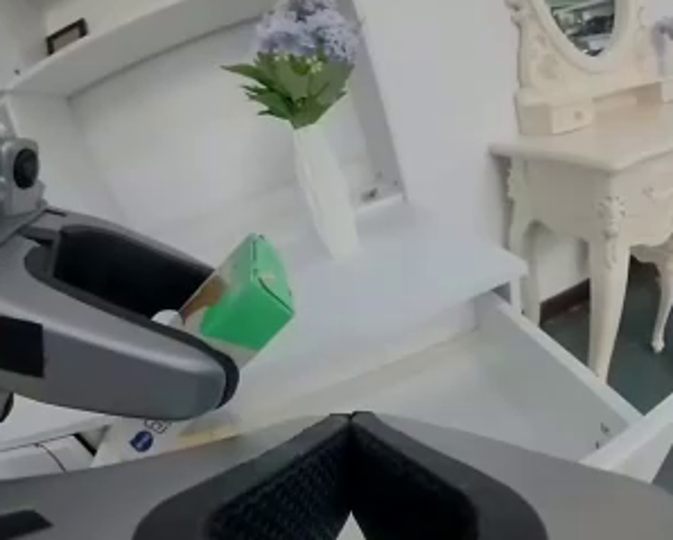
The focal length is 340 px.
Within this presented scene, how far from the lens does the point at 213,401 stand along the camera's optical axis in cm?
11.4

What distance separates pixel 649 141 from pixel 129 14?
3.620 ft

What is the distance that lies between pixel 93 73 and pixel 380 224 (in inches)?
28.79

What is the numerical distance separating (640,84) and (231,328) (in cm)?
135.5

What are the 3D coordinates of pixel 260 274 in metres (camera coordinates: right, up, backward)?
(-0.030, -0.002, -0.134)

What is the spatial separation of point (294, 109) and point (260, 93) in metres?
0.056

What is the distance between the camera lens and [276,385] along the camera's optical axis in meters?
0.447

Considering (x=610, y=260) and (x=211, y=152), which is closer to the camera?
(x=610, y=260)

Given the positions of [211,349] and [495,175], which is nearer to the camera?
[211,349]

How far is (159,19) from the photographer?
51.0 cm

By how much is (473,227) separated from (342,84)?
2.435 feet

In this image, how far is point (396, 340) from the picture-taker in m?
0.464

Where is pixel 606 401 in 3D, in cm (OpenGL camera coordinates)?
(22.7, -11.7, -23.5)

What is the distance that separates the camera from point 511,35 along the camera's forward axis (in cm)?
79.6

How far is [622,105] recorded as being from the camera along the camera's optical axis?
816 mm

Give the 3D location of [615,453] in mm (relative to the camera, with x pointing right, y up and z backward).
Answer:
(185, -128, -176)

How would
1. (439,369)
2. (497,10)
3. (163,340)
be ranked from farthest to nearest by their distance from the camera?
(497,10) > (439,369) > (163,340)

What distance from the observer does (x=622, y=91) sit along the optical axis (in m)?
0.790

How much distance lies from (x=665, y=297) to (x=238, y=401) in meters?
1.192

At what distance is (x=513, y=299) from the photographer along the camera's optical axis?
1.341ft

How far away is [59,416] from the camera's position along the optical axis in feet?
1.266

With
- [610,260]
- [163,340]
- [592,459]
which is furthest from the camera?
[610,260]

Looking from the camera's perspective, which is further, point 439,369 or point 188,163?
point 188,163
